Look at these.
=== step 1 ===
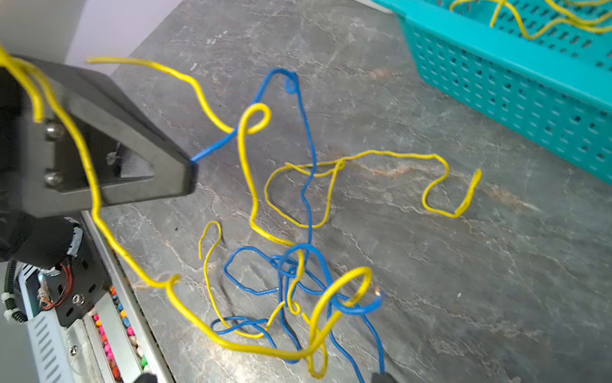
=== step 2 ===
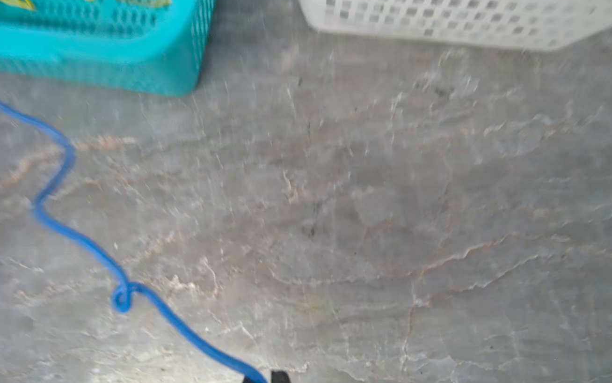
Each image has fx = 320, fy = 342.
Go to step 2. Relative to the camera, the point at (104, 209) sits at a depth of twenty-three centimetres.
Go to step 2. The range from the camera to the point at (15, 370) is twenty centimetres.
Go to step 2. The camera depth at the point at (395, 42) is twenty-seven centimetres.
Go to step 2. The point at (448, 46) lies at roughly twenty-seven centimetres from the camera.
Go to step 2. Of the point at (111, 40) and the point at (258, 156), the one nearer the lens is the point at (111, 40).
